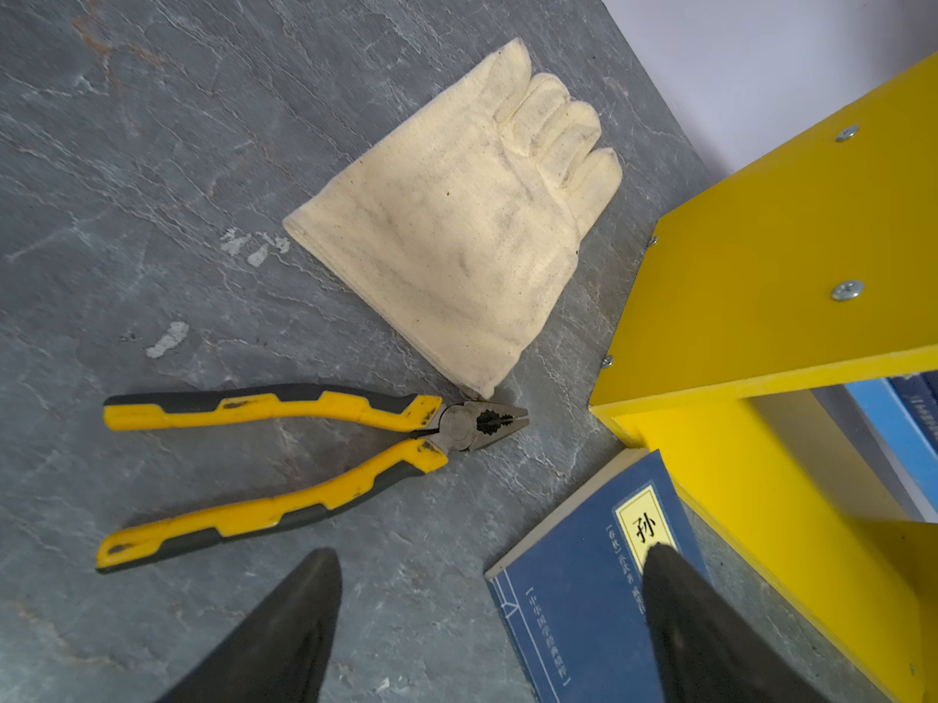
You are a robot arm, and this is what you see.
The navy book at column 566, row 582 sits 21.2 cm from the camera.
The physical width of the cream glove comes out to 13.5 cm.
